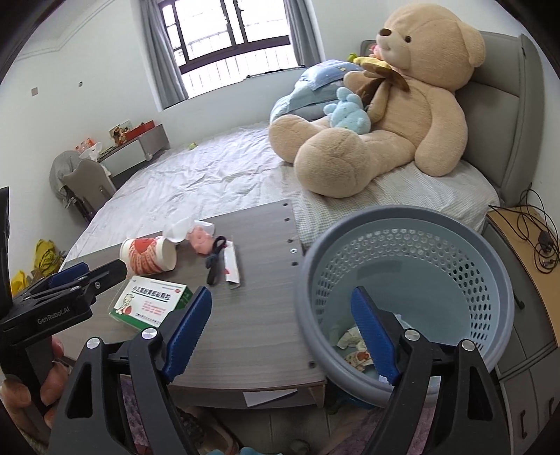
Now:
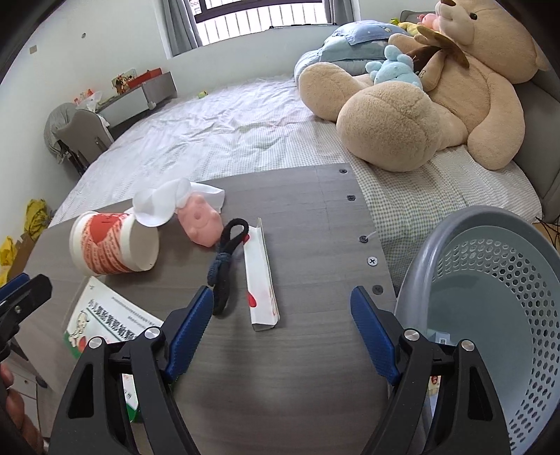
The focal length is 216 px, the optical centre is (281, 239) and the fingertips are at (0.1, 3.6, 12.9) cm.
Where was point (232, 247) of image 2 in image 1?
[217, 251]
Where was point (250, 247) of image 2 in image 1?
[227, 251]
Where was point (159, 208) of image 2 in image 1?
[177, 234]
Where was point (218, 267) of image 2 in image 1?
[211, 259]
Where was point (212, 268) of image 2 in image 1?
[208, 260]
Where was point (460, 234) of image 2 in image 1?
[352, 230]
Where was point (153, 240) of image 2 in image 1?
[173, 253]
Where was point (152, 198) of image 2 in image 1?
[172, 229]
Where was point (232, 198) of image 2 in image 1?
[218, 228]
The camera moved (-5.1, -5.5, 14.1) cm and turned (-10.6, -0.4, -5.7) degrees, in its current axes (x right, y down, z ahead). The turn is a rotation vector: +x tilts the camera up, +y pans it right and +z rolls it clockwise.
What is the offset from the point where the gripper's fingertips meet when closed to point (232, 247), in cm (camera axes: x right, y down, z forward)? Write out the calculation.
In image 1: (217, 251)
Lens distortion: small
With the camera's turn undone = (217, 251) rotated by (10.6, 0.4, 5.7) degrees = (219, 205)
Shift in y = 205 - 247 = -42 px
Pixels from centre = 205 - 239 = -34 px
Depth = (focal length × move down - pixels from centre × move ahead) / shift = (216 × (-5.5) - (-34) × 14.1) / (-42) = (-1188 - (-479.4)) / (-42) = -708.6 / (-42) = 16.9 cm
Right of the camera = (x - centre x) × depth / focal length = (232 - 281) × 16.9 / 216 = -3.8 cm
Down from the camera = (y - centre y) × depth / focal length = (247 - 239) × 16.9 / 216 = 0.6 cm
Offset = (right, down, depth) - fingertips = (-3.8, 0.6, 16.9) - (0.1, 3.6, 12.9) = (-3.9, -3.0, 4.0) cm
Between the fingers? no
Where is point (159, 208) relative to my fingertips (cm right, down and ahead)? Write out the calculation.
In image 1: (177, 234)
Lens distortion: large, but it has little effect on this depth
With the camera's turn undone = (177, 234) rotated by (10.6, 0.4, 5.7) degrees = (179, 183)
Shift in y = 183 - 208 = -25 px
Pixels from centre = 183 - 239 = -56 px
Depth = (focal length × move down - pixels from centre × move ahead) / shift = (216 × (-5.5) - (-56) × 14.1) / (-25) = (-1188 - (-789.6)) / (-25) = -398.4 / (-25) = 15.9 cm
Right of the camera ≈ -10.2 cm
Down from the camera ≈ -2.6 cm
Offset = (right, down, depth) - fingertips = (-10.2, -2.6, 15.9) - (0.1, 3.6, 12.9) = (-10.3, -6.2, 3.0) cm
Between the fingers? no
